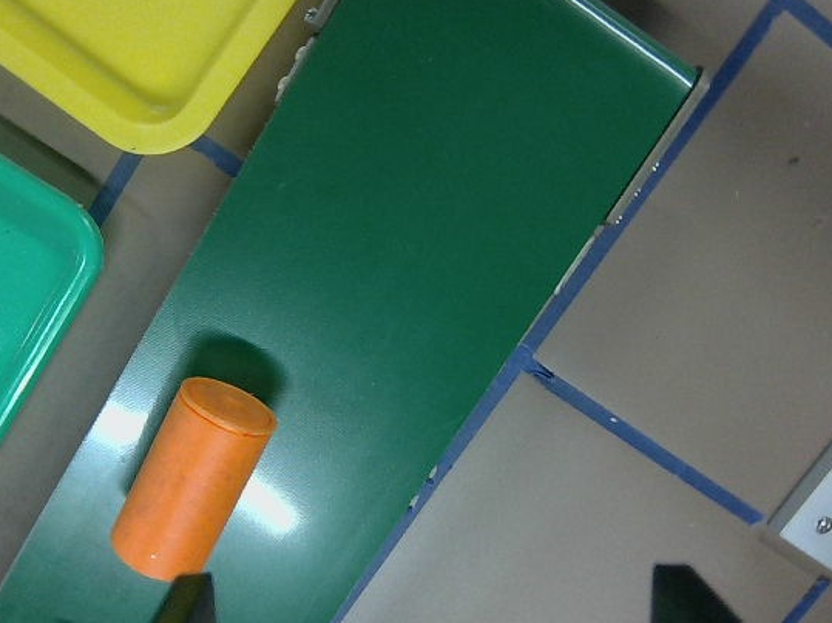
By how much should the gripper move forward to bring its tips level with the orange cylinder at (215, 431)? about 14.7 cm
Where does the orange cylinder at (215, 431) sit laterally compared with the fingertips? 8.1 cm left
